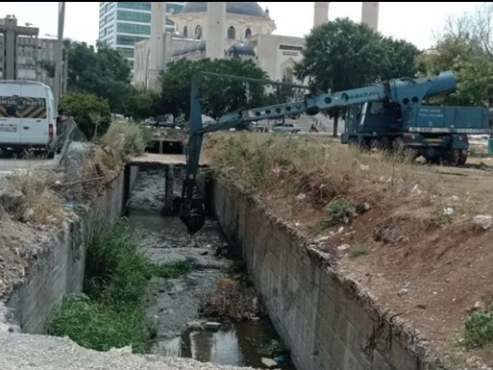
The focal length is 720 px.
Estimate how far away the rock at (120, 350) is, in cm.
670.7
